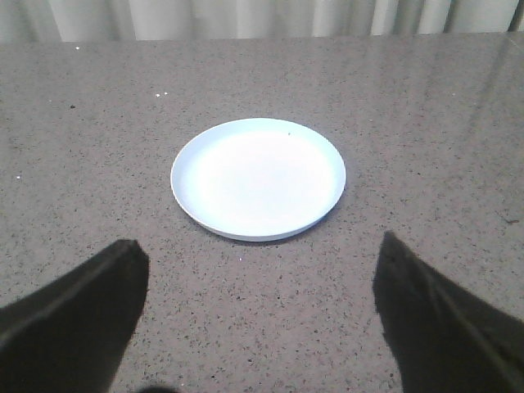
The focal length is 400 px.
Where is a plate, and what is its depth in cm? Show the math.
Pixel: (254, 179)
Endpoints: (171, 179), (345, 179)
Apparent size = 345 - 171 = 174 px
True size ≈ 17.9 cm
Depth = focal length * true size / apparent size = 400 * 17.9 / 174 = 41.1 cm
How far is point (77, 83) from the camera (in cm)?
60.0
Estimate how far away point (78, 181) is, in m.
0.443
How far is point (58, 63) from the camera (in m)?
0.648
